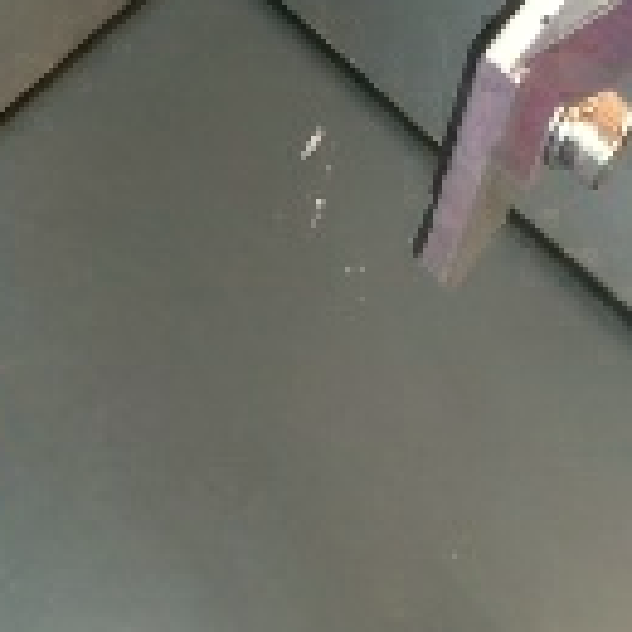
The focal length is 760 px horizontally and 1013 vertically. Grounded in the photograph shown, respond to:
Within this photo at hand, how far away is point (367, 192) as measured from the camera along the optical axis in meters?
0.365

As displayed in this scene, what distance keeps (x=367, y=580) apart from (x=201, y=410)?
0.081 metres

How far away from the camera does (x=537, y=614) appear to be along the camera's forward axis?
295 mm

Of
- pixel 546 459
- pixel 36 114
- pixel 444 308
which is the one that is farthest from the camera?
pixel 36 114

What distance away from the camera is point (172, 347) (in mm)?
323

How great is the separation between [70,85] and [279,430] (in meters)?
0.177

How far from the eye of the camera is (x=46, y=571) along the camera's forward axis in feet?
0.926

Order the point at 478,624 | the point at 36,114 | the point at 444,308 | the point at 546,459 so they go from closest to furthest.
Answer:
the point at 478,624 → the point at 546,459 → the point at 444,308 → the point at 36,114

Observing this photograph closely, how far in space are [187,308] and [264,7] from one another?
0.490ft

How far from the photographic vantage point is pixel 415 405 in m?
0.324

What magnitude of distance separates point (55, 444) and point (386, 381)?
13.7cm

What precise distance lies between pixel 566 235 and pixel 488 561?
0.387 ft

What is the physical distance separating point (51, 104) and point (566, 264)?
255mm

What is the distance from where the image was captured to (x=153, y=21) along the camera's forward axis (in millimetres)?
399

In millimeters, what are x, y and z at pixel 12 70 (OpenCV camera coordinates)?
(-151, -91, 358)

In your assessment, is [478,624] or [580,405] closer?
[478,624]

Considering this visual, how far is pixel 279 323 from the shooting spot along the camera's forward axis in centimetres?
33.3

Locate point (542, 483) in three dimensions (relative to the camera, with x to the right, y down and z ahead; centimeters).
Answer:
(8.8, 4.8, 31.6)

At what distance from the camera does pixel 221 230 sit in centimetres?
34.9

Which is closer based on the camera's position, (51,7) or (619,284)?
(619,284)

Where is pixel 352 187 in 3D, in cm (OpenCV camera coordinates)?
(1.7, -4.7, 36.5)

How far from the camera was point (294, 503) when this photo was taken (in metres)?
0.303

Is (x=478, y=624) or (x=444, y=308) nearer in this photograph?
(x=478, y=624)
